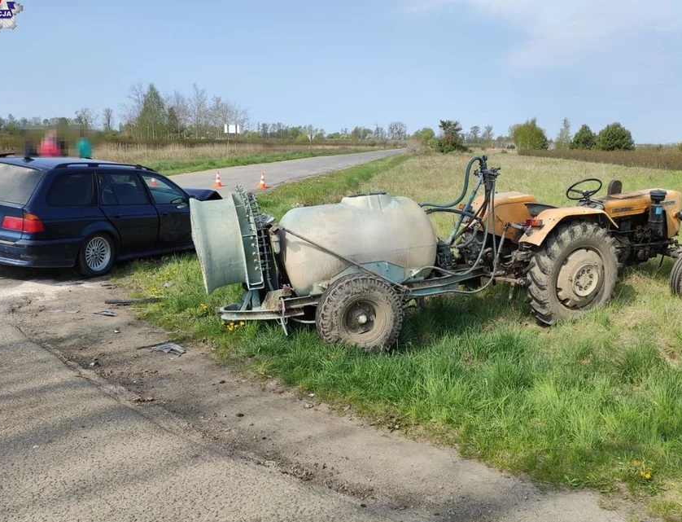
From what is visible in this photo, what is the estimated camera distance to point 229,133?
45.1 m

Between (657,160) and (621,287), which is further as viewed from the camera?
(657,160)

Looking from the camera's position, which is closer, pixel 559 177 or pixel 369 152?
pixel 559 177

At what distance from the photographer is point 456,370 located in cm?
479

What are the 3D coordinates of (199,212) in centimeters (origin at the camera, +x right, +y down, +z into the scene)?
(-119, -40, 512)

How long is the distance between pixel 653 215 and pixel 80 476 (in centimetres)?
653

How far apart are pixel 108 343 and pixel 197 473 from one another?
265 centimetres

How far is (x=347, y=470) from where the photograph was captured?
3.52 metres

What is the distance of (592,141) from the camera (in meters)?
70.3

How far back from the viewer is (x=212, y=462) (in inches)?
139

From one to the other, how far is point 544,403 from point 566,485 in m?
0.91

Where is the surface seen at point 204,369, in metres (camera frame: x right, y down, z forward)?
(-1.15, 0.91, 5.09)

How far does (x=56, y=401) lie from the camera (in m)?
4.30

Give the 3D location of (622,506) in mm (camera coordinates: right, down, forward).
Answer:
(1475, 1282, 3148)

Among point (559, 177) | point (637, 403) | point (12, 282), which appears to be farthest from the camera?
point (559, 177)

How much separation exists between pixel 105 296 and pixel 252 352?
2.90 m

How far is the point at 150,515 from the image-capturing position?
9.79 feet

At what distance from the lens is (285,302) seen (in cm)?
523

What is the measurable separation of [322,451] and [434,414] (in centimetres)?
86

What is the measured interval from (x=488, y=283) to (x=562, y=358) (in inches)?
48.1

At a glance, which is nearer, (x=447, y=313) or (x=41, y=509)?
(x=41, y=509)

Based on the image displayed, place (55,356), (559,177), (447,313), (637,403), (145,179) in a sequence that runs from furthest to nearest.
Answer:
(559,177) > (145,179) > (447,313) > (55,356) > (637,403)

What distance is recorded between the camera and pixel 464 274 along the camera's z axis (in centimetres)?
599
